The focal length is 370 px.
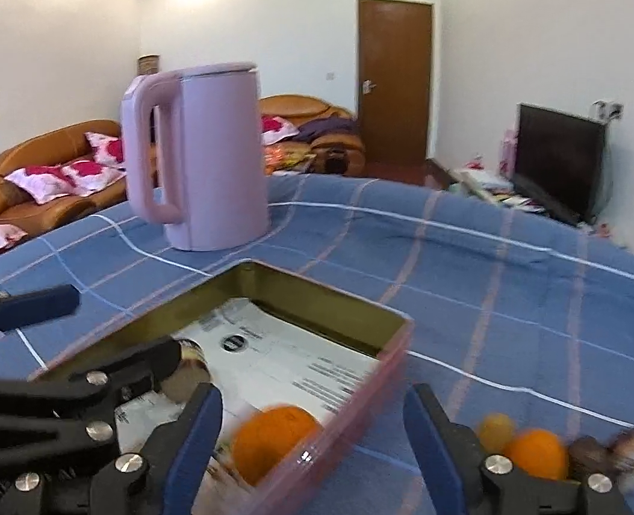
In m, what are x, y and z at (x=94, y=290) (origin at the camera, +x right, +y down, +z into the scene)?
(-0.231, 0.030, 0.334)

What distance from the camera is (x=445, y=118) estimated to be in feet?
12.065

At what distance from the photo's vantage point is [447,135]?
3.634 meters

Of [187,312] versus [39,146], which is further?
[39,146]

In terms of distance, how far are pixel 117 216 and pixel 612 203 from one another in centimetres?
173.3

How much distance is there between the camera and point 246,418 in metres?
0.204

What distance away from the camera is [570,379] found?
0.222 meters

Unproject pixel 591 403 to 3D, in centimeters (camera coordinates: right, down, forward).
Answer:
(20.2, 10.0, 19.9)

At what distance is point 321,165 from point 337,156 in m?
0.190

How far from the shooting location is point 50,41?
218.6 centimetres

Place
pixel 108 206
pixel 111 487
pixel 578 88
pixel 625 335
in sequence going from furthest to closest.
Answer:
pixel 108 206
pixel 578 88
pixel 625 335
pixel 111 487

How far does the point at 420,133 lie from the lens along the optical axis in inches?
162.02

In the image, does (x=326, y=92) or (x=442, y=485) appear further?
(x=326, y=92)

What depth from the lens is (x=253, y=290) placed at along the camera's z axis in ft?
1.006

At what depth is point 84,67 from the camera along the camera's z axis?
107.90 inches

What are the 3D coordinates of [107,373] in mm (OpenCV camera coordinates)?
(-72, 38, 108)

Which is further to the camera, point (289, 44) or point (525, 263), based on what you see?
point (289, 44)

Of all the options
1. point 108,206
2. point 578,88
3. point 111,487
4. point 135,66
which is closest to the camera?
point 111,487

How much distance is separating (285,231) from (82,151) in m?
2.905

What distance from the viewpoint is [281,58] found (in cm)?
375.8

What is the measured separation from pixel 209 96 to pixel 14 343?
310 millimetres

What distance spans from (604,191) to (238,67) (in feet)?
5.259

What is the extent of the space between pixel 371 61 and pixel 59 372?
4342mm
